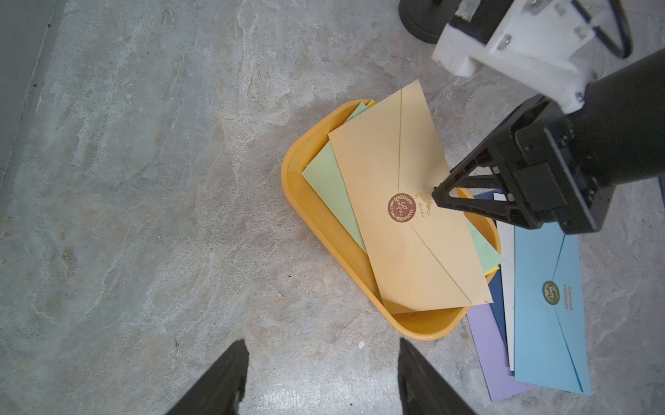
Q: I need the 3D location of the green seal in the camera's coordinate frame (x forward, y right, z down). What is it in inches?
A: (12.7, 12.5, 3.8)
Q: Report the 3D vector pointing from the gripper's fingertips to the cream envelope. Axes: x forward, y right, z down. Units: inches.
A: (6.5, 2.8, -4.8)
